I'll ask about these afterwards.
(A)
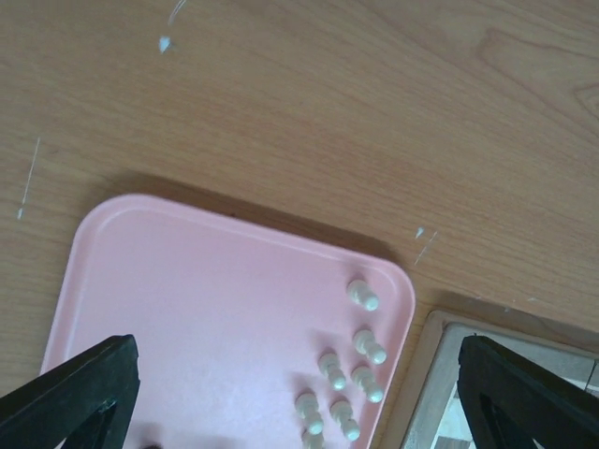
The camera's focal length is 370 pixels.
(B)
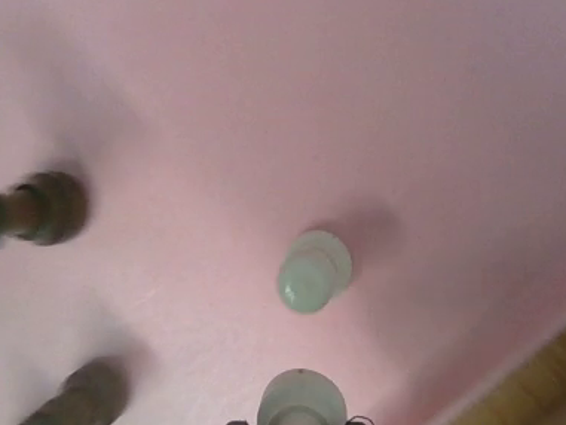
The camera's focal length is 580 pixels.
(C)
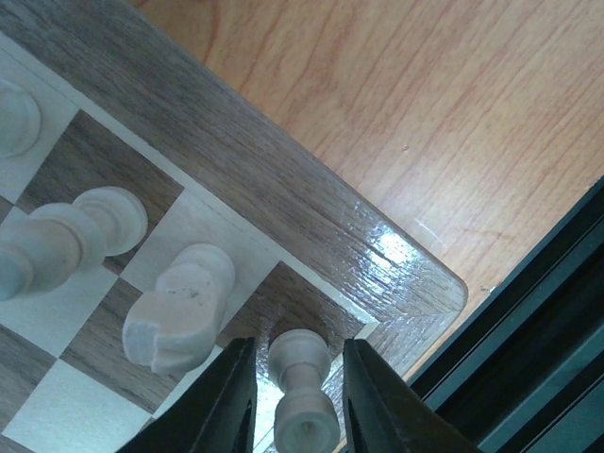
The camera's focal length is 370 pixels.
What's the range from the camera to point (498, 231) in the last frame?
12.6 cm
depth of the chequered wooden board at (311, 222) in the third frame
9.7 cm
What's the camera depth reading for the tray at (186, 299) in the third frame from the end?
23.0 cm
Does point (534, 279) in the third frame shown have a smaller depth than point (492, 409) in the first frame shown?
nope
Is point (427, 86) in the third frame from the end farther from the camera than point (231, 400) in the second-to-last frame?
yep
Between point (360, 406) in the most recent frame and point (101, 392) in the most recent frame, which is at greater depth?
point (101, 392) in the most recent frame
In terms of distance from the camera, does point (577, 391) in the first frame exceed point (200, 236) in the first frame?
nope
